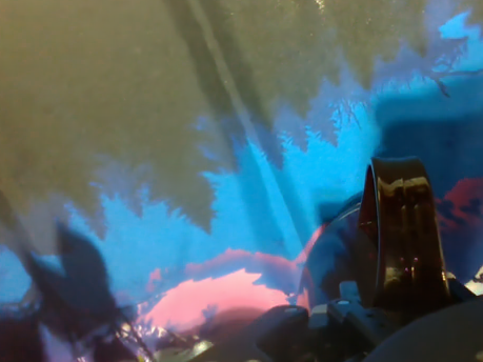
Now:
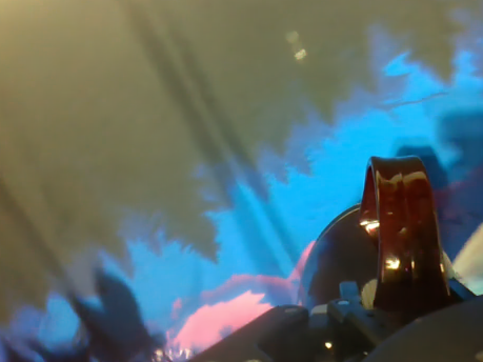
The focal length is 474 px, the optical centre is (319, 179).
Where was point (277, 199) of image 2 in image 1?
[290, 167]
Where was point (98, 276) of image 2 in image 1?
[61, 232]
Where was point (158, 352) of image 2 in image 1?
[125, 326]
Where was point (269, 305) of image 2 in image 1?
[267, 288]
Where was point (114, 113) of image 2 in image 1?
[104, 37]
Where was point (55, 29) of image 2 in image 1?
out of view
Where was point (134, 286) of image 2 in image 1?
[104, 250]
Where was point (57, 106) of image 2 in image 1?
[32, 19]
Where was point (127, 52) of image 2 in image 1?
out of view
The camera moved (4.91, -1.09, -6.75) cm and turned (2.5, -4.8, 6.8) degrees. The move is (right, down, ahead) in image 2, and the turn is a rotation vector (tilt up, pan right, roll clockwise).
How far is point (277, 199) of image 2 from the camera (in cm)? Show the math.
Match in image 1: (290, 167)
Lens distortion: small
Without the rotation = (290, 167) rotated by (-2.5, 4.8, -6.8) degrees = (330, 189)
Shift in x = 330 - 277 = 53 px
Pixels from centre = 330 - 319 = 11 px
Depth = (focal length * move right - pixels from centre * move ahead) / shift = (474 * 4.91 - 11 * (-6.75)) / 53 = (2327.34 - (-74.25)) / 53 = 2401.59 / 53 = 45.3 cm
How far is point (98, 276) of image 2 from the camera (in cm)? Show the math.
Match in image 1: (61, 232)
Lens distortion: small
Without the rotation = (61, 232) rotated by (-2.5, 4.8, -6.8) degrees = (118, 277)
Shift in x = 118 - 98 = 20 px
Pixels from centre = 118 - 319 = -201 px
Depth = (focal length * move right - pixels from centre * move ahead) / shift = (474 * 4.91 - (-201) * (-6.75)) / 20 = (2327.34 - 1356.75) / 20 = 970.59 / 20 = 48.5 cm
